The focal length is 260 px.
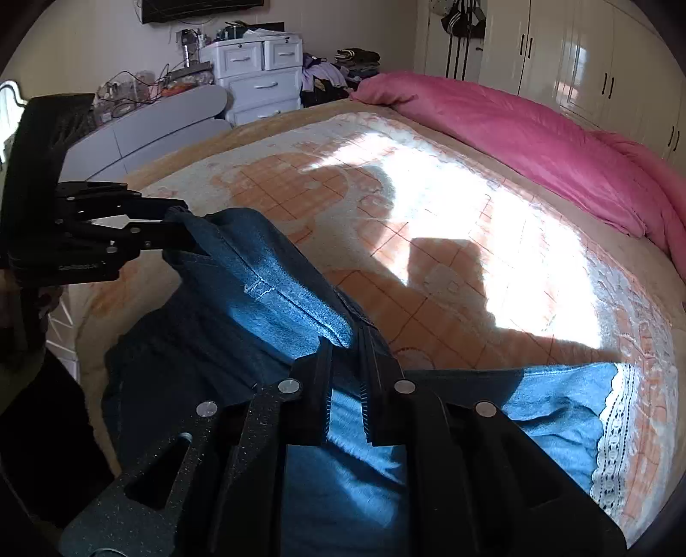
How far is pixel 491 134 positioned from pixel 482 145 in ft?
0.143

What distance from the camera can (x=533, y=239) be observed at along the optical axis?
343 millimetres

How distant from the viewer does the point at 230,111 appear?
113.9 centimetres

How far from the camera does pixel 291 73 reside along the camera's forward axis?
125.2cm

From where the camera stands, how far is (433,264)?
29.7 centimetres

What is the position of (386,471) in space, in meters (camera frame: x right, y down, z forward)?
(0.029, 0.135, 0.140)

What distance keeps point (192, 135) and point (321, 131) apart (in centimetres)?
90.3

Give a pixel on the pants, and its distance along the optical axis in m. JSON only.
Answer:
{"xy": [274, 291], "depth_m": 0.130}

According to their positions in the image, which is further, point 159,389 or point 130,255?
point 159,389

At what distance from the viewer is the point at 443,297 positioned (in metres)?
0.264

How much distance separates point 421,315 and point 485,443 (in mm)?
203

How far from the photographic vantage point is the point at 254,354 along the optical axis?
18.4 centimetres

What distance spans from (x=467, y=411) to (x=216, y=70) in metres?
1.576

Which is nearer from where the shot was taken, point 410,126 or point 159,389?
point 159,389

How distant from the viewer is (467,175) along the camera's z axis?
0.467 m

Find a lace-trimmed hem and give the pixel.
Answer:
[617,428]

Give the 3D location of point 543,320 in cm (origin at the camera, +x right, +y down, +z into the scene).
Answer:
(23.5, 5.6, 24.2)

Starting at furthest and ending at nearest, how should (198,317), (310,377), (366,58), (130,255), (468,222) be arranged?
1. (366,58)
2. (468,222)
3. (198,317)
4. (130,255)
5. (310,377)

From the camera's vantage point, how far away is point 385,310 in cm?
25.4
